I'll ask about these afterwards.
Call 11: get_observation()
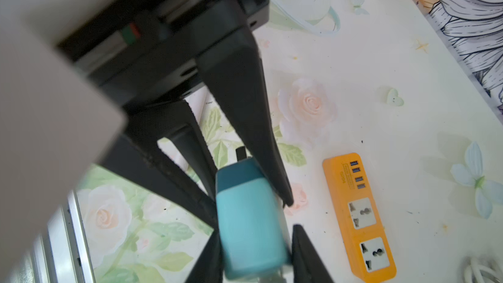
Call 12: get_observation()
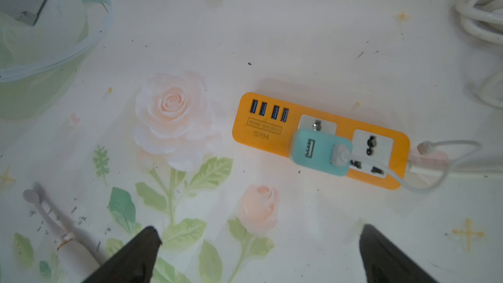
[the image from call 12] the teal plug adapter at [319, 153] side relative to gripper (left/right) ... Right.
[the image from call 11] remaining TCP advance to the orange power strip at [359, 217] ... 0.138 meters.
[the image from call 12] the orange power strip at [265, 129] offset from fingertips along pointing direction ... 0.111 meters.
